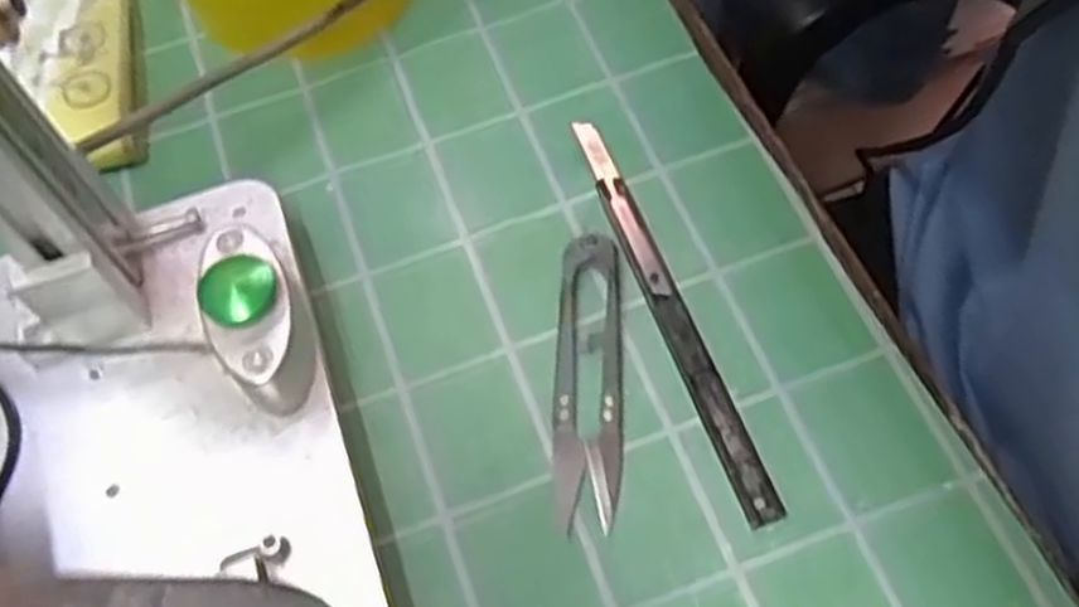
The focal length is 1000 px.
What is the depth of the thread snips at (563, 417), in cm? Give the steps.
Edges: (604, 236), (604, 534)
Real span across the line of sight ≈ 9.8 cm
Span in pixels = 534 - 236 = 298 px
Depth = focal length * real span / span in pixels = 1000 * 9.8 / 298 = 32.9 cm
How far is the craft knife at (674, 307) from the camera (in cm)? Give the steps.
Edges: (579, 123), (771, 522)
Real span across the line of sight ≈ 15.1 cm
Span in pixels = sqrt((771 - 579)^2 + (522 - 123)^2) = 443 px
Depth = focal length * real span / span in pixels = 1000 * 15.1 / 443 = 34.1 cm
